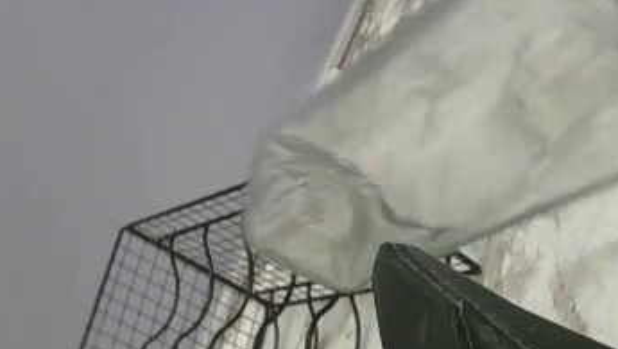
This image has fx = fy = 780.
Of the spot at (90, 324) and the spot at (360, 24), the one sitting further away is the spot at (360, 24).
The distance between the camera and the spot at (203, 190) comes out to 68.3 cm.
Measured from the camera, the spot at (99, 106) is 62.2 cm away.
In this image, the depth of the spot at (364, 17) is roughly 76.2 cm.
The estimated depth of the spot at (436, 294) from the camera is 12.0 cm.
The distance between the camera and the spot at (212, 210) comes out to 68.5 cm.
